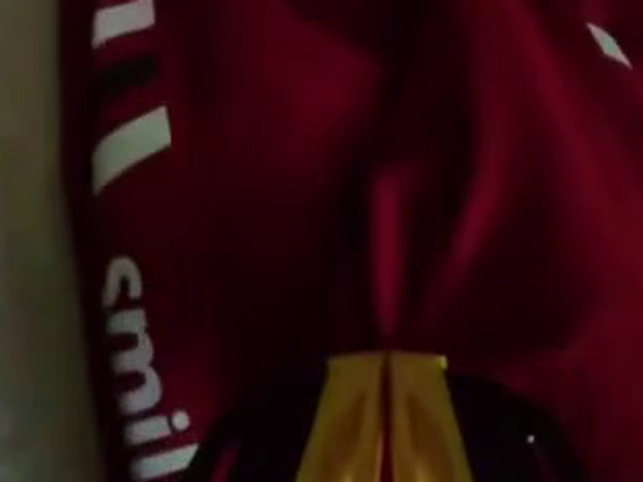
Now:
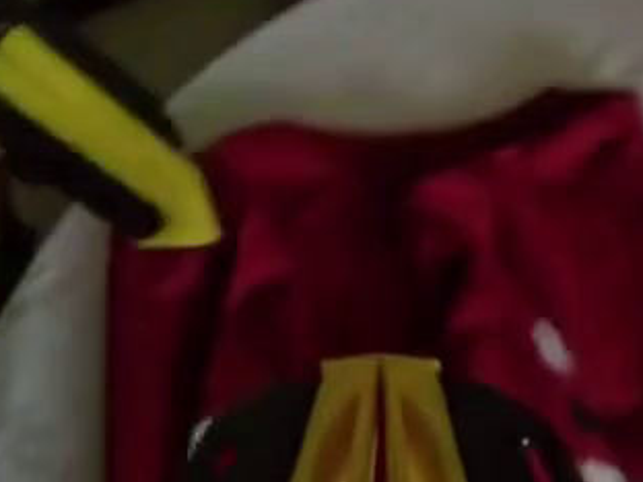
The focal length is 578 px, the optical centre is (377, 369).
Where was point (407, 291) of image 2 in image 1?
out of view
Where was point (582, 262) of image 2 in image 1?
out of view
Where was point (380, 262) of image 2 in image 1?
out of view
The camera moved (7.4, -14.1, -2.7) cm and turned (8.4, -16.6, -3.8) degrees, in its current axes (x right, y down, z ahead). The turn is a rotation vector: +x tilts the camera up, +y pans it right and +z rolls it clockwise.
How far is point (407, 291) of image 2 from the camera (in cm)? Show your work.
Match in image 1: out of view, so can't triangulate
Estimated depth ≈ 26.7 cm
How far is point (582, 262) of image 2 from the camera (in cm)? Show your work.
Match in image 1: out of view, so can't triangulate
Estimated depth ≈ 26.7 cm
